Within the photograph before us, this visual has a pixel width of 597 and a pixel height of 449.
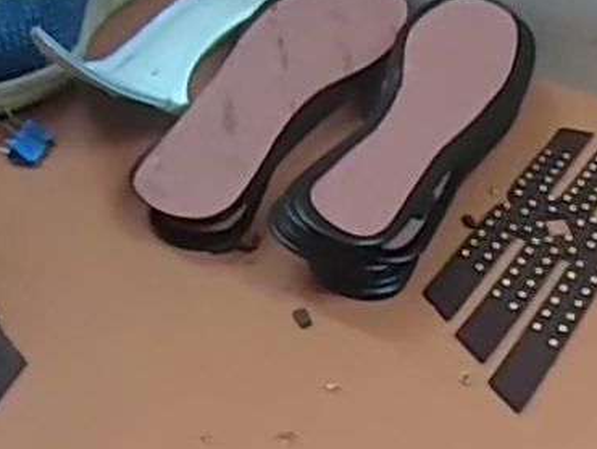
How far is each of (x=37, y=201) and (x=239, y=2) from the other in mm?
190

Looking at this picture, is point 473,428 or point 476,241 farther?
point 476,241

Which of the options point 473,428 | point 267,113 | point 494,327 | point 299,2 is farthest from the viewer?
point 299,2

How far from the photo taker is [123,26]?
600 mm

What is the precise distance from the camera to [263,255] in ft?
1.512

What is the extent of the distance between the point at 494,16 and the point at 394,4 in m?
0.072

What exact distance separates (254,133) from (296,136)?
1.27 inches

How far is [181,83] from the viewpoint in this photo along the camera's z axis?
0.541m

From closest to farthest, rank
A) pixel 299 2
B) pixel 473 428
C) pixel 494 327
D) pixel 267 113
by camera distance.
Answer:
pixel 473 428 → pixel 494 327 → pixel 267 113 → pixel 299 2

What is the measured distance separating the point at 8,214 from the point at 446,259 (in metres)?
0.217

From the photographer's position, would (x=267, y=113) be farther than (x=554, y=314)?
Yes

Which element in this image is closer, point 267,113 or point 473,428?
point 473,428

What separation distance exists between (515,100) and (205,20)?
0.632ft

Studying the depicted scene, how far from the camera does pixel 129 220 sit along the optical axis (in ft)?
1.546

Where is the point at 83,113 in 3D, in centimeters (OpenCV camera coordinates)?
(-12.2, -6.3, 53.1)

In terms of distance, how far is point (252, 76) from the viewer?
514 millimetres

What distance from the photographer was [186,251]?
459mm

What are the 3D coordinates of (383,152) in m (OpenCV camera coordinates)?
(0.041, -0.034, 0.446)

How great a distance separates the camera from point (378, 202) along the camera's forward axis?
425 millimetres

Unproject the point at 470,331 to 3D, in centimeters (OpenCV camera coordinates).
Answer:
(8.0, 5.0, 43.6)

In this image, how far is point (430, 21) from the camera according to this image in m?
0.526

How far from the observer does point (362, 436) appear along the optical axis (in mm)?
392

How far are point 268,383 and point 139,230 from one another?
0.360 feet
